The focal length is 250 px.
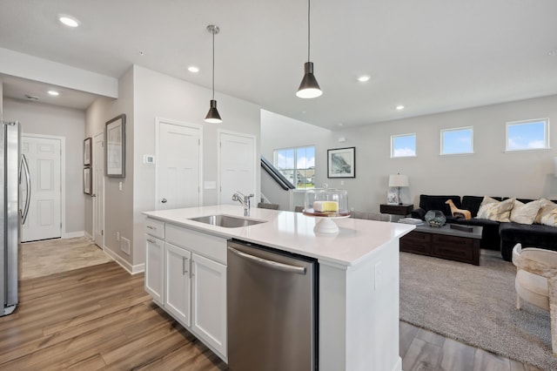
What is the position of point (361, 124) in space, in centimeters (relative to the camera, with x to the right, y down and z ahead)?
(226, -167, 682)

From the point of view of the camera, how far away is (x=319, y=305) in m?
1.16

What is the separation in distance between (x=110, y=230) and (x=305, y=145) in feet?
19.2

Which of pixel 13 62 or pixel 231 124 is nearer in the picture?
pixel 13 62

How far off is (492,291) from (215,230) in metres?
3.08

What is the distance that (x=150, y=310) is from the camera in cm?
239

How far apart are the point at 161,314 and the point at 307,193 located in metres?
1.83

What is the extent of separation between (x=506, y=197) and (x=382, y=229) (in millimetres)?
4952

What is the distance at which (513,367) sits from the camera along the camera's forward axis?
65.8 inches

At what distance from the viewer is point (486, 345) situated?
187 centimetres

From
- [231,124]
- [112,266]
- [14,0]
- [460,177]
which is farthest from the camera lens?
[460,177]

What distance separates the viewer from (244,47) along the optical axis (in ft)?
9.51

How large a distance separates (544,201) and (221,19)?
557cm

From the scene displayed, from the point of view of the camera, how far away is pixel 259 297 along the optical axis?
1362 mm

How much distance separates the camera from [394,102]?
4.91 metres

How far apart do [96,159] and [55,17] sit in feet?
9.01

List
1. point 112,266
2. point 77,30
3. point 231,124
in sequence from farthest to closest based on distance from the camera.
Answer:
point 231,124 → point 112,266 → point 77,30

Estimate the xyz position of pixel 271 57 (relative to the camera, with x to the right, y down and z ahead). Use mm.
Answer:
(-81, -1596, 3123)

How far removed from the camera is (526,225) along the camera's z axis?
12.9 ft

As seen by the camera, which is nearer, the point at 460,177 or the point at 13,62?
the point at 13,62

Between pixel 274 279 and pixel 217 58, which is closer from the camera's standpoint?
pixel 274 279

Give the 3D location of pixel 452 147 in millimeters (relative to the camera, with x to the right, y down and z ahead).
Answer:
(3938, -854, 5668)

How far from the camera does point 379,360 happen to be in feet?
4.54
